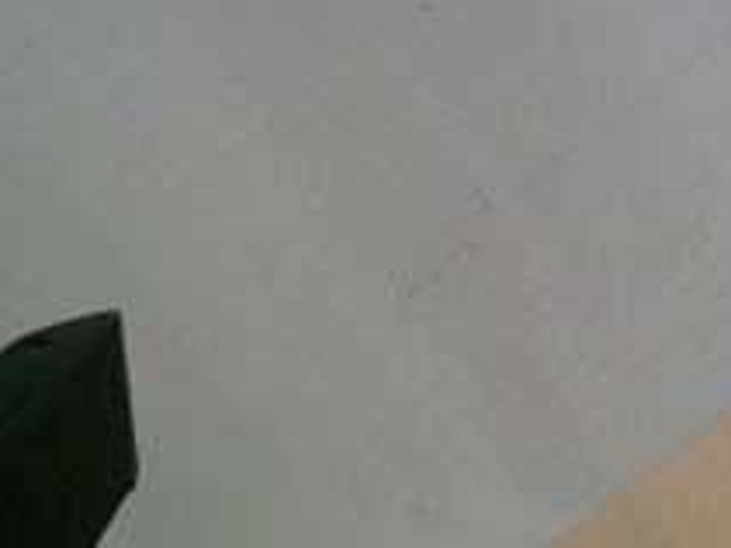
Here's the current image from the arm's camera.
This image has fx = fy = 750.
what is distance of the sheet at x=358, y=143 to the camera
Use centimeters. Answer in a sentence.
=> Seen from the camera, the sheet at x=358, y=143 lies at a depth of 29.7 cm.
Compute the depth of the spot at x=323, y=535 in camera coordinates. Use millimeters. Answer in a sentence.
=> The range from the camera to the spot at x=323, y=535 is 299 mm.
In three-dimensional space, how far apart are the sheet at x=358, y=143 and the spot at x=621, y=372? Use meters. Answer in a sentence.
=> The straight-line distance between the sheet at x=358, y=143 and the spot at x=621, y=372 is 0.142 m.
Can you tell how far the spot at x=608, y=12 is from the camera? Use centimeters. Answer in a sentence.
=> The spot at x=608, y=12 appears at a camera distance of 30.1 cm.
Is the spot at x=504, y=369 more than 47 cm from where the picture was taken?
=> Nope
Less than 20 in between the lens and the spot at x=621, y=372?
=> Yep
